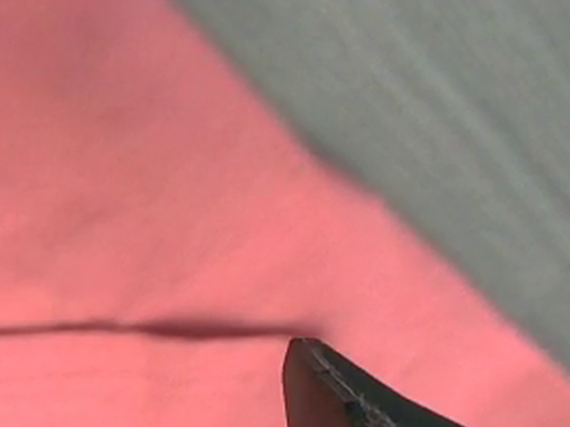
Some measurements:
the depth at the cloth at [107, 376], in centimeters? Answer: 23 centimetres
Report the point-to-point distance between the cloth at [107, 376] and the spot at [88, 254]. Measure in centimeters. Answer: 4 centimetres
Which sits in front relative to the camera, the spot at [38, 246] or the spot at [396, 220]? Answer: the spot at [38, 246]
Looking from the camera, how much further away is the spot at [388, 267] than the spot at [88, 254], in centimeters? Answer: 4 centimetres
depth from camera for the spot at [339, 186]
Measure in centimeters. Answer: 24 centimetres
